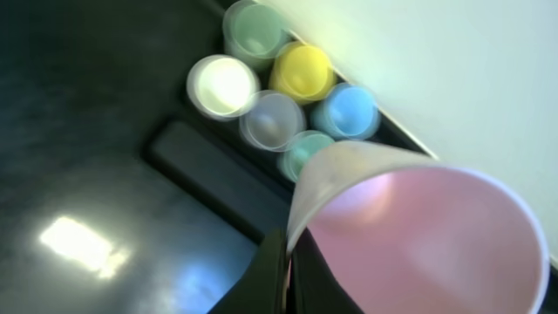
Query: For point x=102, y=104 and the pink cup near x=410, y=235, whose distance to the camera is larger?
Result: Point x=102, y=104.
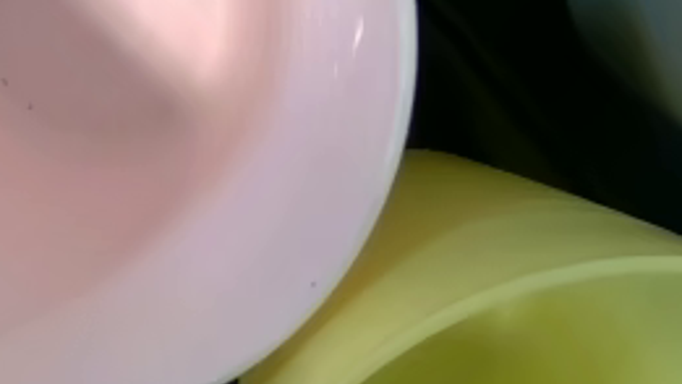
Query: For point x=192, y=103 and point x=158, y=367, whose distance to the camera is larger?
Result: Point x=192, y=103.
